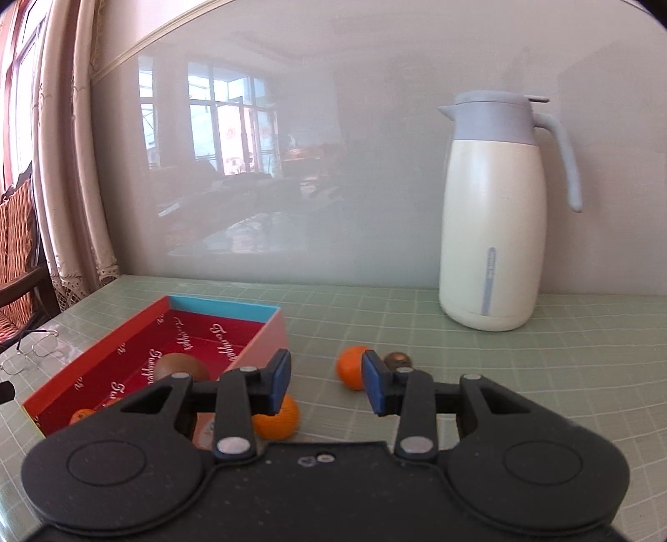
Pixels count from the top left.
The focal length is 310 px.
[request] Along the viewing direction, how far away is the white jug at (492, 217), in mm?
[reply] roughly 274 mm
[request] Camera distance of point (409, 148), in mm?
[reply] roughly 390 mm
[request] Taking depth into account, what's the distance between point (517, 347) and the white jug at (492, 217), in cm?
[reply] roughly 14 cm
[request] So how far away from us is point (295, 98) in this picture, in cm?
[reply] roughly 41 cm
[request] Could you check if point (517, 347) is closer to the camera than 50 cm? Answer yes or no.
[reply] yes
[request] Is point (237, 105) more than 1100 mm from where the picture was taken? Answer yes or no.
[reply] no
